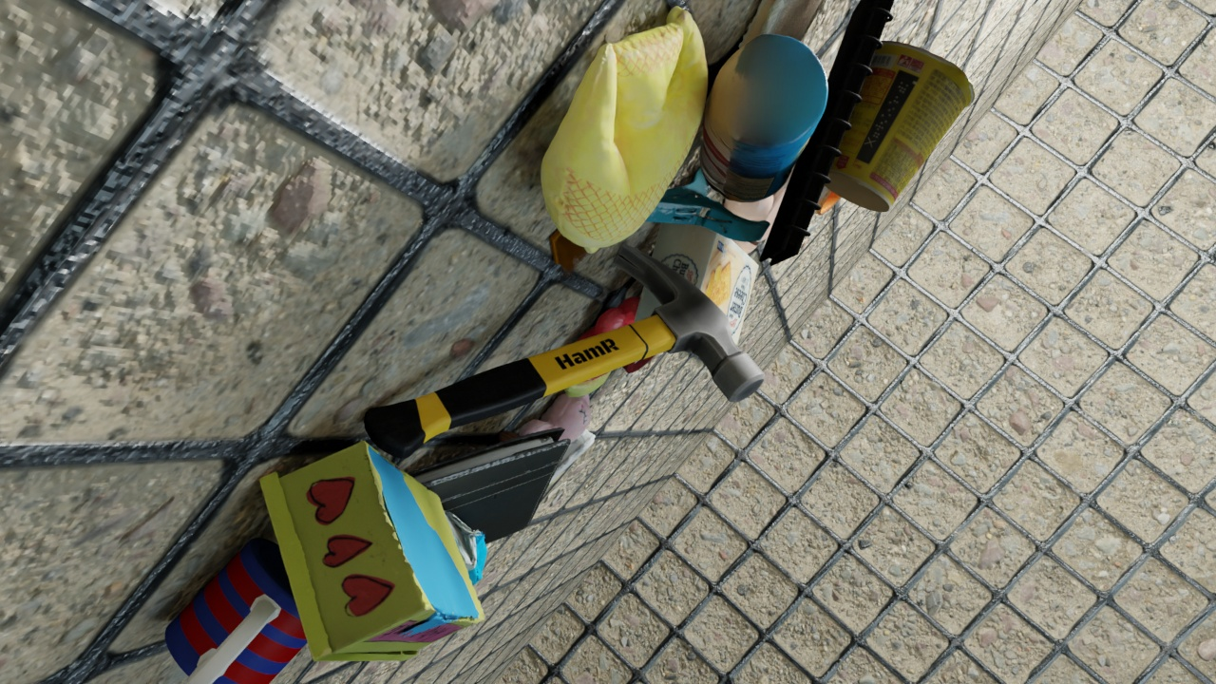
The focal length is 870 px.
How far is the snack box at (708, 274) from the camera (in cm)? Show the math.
Edge pixels: (651, 253), (755, 280)
Actual size across the line of sight ≈ 11.0 cm
Apparent size = √((755 - 651)² + (280 - 253)²) = 107 px
Depth = focal length · actual size / apparent size = 870 · 11.0 / 107 = 89.4 cm
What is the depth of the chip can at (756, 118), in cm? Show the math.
Edge pixels: (800, 40), (722, 195)
Actual size across the line of sight ≈ 12.8 cm
Apparent size = √((800 - 722)² + (195 - 40)²) = 174 px
Depth = focal length · actual size / apparent size = 870 · 12.8 / 174 = 64.0 cm
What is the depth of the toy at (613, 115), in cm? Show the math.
Edge pixels: (687, 12), (571, 243)
Actual size across the line of sight ≈ 16.3 cm
Apparent size = √((687 - 571)² + (243 - 12)²) = 258 px
Depth = focal length · actual size / apparent size = 870 · 16.3 / 258 = 55.0 cm
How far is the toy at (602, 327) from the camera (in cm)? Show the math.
Edge pixels: (626, 298), (580, 397)
Actual size across the line of sight ≈ 10.9 cm
Apparent size = √((626 - 580)² + (397 - 298)²) = 109 px
Depth = focal length · actual size / apparent size = 870 · 10.9 / 109 = 87.0 cm
